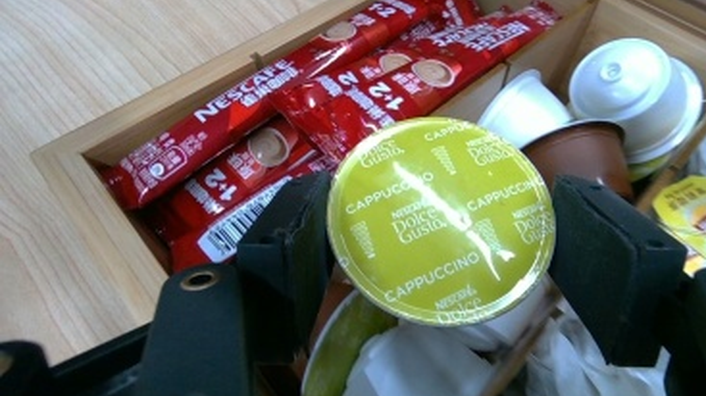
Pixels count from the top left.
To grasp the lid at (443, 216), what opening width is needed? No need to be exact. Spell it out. five centimetres
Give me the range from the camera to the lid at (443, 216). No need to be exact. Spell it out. eight centimetres
